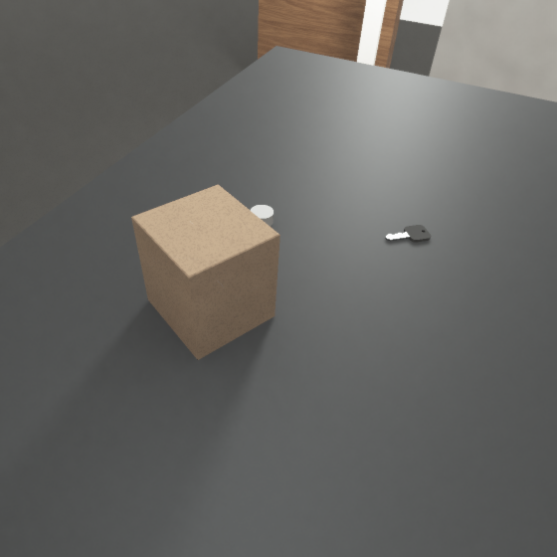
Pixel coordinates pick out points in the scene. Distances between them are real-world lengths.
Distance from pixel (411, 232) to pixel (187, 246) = 26.8 cm
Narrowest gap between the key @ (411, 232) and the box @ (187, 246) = 16.1 cm
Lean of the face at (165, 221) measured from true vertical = 90°
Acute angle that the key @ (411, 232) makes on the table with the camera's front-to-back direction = 71°
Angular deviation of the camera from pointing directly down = 46°
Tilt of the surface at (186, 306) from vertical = 0°
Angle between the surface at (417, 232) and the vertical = 89°
